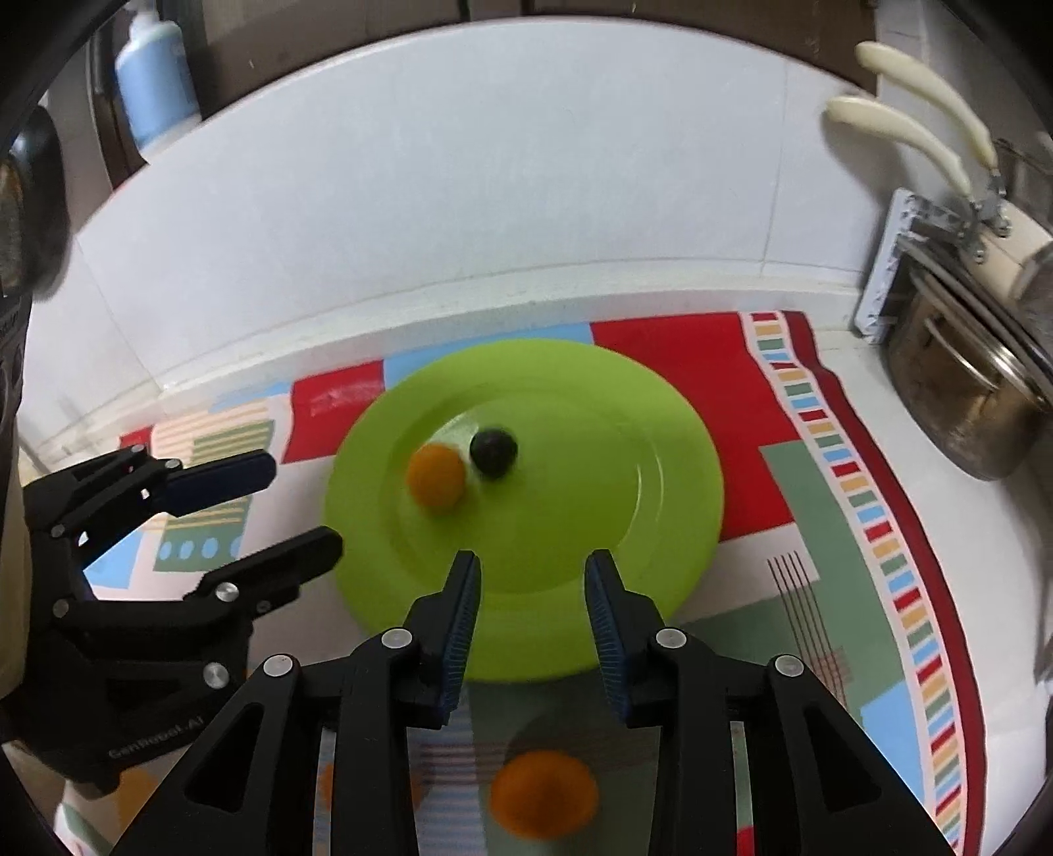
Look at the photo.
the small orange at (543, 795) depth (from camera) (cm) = 10.3
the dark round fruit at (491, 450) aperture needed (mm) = 26
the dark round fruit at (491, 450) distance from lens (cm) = 21.8
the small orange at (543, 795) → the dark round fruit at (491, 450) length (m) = 0.168
